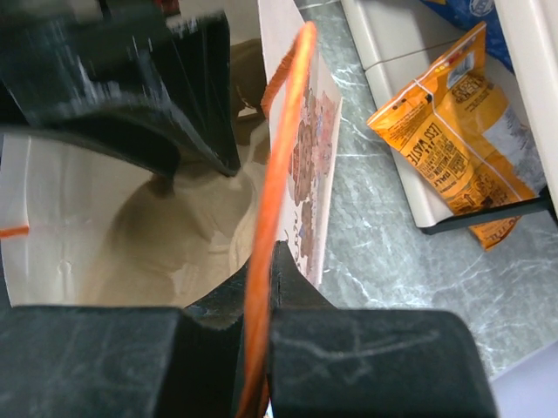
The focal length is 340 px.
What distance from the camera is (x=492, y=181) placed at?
449mm

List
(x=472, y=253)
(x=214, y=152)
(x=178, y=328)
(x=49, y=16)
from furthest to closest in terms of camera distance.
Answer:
1. (x=472, y=253)
2. (x=214, y=152)
3. (x=49, y=16)
4. (x=178, y=328)

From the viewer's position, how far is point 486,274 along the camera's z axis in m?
0.523

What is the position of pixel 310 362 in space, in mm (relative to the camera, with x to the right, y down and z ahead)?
(2, 14, 31)

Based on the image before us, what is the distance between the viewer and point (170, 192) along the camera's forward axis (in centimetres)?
20.3

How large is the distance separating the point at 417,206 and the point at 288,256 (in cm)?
39.1

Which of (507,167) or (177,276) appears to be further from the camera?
(507,167)

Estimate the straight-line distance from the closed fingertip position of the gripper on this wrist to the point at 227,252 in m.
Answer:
0.061

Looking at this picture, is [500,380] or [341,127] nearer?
[341,127]

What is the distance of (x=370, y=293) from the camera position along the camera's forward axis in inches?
18.65

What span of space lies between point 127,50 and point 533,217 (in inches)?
24.93

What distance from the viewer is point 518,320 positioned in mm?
538

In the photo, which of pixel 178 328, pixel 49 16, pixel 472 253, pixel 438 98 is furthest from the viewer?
pixel 472 253

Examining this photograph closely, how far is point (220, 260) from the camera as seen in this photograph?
0.663 ft

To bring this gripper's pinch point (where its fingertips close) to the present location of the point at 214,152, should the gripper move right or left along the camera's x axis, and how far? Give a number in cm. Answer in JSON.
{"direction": "left", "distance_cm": 2.9}

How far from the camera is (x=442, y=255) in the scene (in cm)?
50.2

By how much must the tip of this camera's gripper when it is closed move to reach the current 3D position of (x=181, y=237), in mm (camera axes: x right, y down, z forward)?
(-57, 0, 55)

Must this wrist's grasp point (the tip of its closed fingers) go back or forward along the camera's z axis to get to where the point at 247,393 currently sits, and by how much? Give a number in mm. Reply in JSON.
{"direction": "back", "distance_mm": 80}

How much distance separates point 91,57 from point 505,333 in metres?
0.642

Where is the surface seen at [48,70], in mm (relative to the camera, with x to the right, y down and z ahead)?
(-54, -31, 77)

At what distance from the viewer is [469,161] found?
44.4 cm

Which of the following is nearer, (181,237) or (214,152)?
(214,152)

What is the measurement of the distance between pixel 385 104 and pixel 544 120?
0.593 ft

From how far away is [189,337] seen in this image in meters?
0.038

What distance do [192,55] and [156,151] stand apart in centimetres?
6.1

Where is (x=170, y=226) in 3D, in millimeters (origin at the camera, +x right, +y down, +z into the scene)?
(-69, 12, 204)

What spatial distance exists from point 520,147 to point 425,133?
13.4 centimetres
